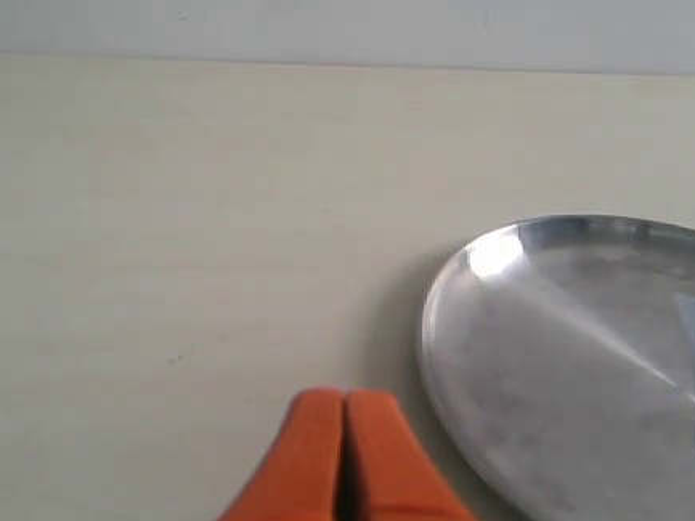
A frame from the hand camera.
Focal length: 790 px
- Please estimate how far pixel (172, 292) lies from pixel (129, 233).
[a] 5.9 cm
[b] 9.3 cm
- a
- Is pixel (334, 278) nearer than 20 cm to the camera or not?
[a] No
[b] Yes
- a
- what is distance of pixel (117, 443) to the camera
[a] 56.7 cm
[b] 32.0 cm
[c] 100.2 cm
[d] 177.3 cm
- b
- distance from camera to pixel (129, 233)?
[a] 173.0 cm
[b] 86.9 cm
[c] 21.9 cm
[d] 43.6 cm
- d
